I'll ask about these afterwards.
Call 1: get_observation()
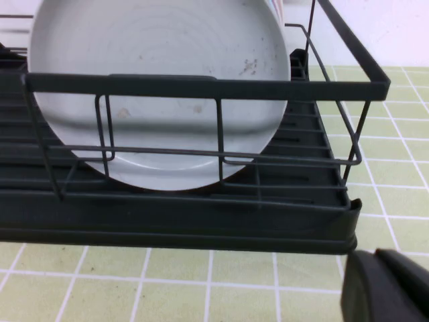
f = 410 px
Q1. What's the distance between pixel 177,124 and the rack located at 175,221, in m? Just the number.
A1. 0.082

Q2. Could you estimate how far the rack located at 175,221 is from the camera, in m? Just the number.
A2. 0.312

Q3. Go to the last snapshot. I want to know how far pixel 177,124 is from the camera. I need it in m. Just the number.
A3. 0.340

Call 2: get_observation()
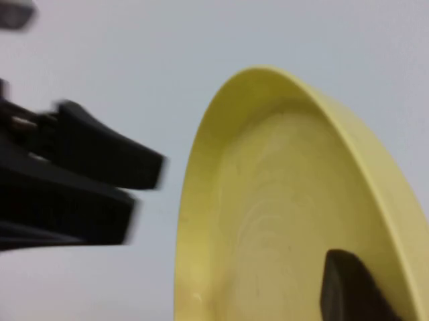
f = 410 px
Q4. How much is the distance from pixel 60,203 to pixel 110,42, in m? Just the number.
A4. 0.506

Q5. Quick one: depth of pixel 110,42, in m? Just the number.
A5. 0.603

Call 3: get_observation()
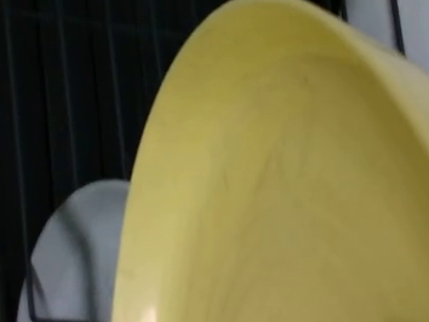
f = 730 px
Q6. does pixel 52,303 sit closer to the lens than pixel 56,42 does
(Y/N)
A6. Y.

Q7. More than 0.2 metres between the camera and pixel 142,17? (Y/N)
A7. Y.

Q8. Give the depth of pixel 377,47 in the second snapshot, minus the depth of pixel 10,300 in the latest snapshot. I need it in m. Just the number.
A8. 0.154

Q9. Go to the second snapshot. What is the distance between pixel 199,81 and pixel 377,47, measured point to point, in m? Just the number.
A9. 0.231

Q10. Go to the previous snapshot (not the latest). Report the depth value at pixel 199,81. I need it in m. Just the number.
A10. 0.566

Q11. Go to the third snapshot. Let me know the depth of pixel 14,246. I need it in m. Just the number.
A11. 0.351

